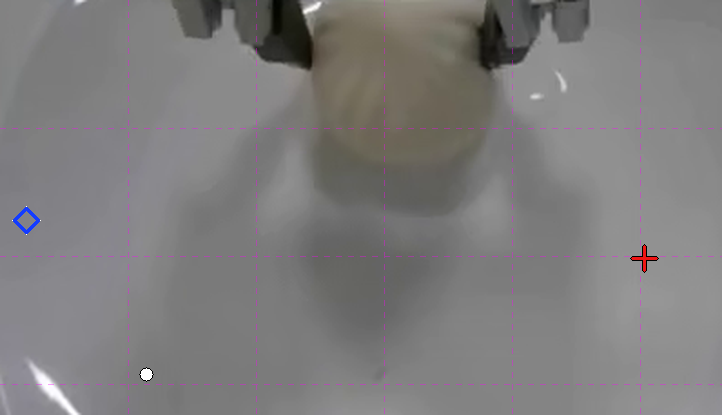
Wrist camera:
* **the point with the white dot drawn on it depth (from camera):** 24.7 cm.
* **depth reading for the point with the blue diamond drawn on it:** 25.1 cm.
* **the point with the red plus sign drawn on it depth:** 21.6 cm.
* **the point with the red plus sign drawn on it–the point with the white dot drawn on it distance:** 19.8 cm.
